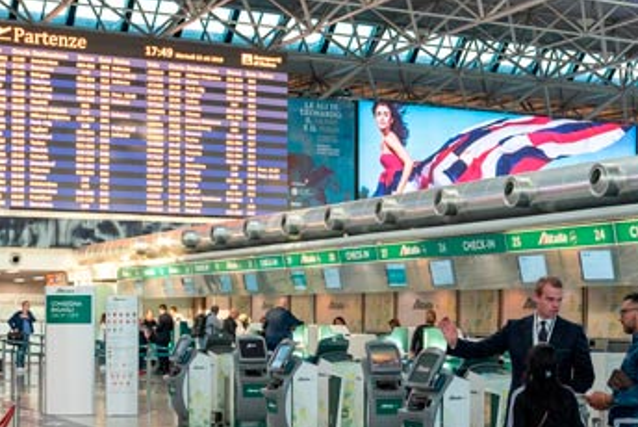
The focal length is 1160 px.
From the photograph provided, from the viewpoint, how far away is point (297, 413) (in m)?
12.6

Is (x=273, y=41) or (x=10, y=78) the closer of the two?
(x=10, y=78)

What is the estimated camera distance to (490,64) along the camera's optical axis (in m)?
39.1

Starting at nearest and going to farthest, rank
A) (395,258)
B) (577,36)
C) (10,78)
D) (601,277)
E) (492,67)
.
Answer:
(601,277)
(395,258)
(10,78)
(577,36)
(492,67)

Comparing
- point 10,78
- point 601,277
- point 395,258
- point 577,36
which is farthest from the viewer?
point 577,36

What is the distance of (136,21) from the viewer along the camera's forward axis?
110 ft

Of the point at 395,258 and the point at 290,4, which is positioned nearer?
the point at 395,258

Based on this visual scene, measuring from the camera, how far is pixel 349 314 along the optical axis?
24.1 m

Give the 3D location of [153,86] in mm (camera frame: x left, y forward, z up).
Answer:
(3711, 26967, 2834)

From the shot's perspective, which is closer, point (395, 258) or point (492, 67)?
point (395, 258)

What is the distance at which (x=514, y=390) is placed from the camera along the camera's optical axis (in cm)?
668

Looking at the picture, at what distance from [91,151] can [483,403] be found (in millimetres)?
17298

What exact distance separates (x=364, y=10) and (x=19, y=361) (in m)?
12.2

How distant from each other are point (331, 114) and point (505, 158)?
554cm

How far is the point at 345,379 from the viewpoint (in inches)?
517

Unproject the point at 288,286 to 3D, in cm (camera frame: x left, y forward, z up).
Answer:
(61, 2338, -147)

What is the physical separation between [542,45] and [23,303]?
16.9 metres

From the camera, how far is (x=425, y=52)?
124 feet

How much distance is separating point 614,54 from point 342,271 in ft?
62.7

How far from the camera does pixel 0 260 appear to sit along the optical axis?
31071 millimetres

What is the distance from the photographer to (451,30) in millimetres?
34418

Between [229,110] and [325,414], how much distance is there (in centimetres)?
1552

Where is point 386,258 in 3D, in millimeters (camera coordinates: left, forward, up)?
(-1130, 19367, -758)
